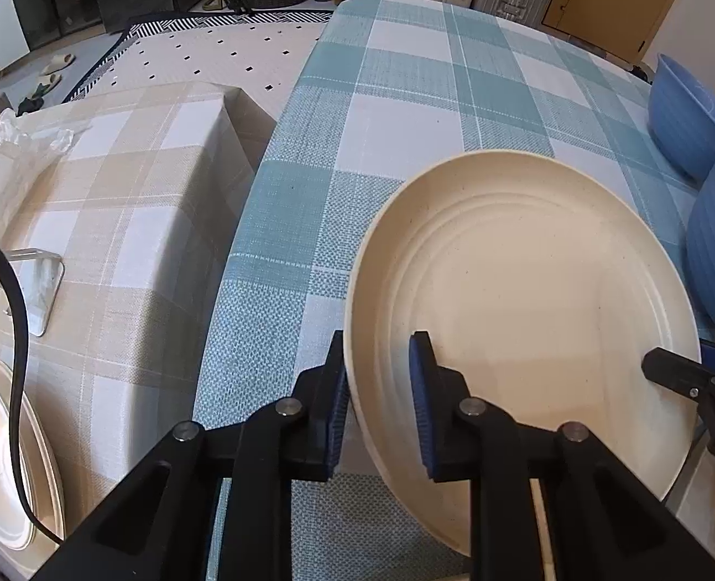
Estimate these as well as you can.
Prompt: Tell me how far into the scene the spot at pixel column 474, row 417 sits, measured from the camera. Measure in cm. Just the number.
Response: 7.5

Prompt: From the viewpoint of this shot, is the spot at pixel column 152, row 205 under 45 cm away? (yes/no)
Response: yes

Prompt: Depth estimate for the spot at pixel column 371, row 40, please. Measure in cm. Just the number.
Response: 27.8

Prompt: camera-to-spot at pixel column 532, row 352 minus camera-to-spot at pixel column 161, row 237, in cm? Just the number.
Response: -13.0

